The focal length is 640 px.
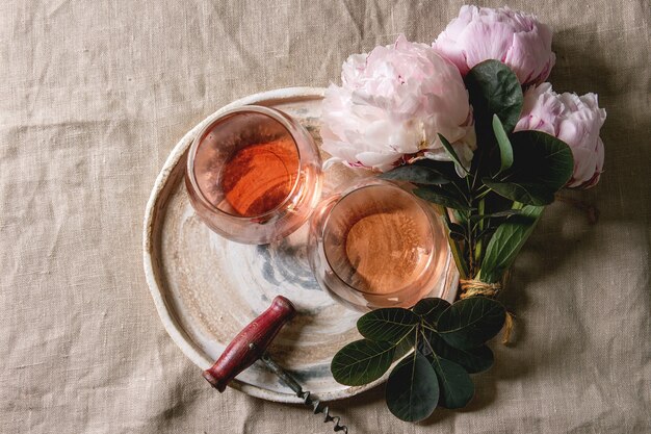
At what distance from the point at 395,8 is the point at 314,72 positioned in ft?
0.35

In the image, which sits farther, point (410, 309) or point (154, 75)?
point (154, 75)

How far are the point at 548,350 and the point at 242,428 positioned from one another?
1.06 ft

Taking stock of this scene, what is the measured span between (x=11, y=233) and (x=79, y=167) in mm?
101

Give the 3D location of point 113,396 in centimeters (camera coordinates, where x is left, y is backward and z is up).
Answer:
(22, -67, -19)

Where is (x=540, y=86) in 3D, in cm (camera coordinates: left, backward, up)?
(-18, -53, 11)

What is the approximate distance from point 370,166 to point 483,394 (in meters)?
0.29

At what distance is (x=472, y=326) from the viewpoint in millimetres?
568

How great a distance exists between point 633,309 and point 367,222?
0.98 ft

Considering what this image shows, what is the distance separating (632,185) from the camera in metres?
0.66

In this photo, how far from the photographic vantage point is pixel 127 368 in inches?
26.4

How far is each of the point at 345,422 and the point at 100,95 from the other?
43 cm

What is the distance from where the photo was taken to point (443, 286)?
0.62m

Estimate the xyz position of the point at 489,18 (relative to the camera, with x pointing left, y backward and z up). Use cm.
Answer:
(-14, -53, 17)

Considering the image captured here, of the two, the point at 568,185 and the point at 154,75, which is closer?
the point at 568,185

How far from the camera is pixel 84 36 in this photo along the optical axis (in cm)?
68

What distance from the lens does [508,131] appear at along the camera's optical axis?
1.62 ft

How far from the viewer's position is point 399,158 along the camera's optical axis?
0.51m

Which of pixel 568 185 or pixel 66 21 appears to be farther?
pixel 66 21

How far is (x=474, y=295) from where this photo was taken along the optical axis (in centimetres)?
59

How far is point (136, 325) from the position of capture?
2.21ft
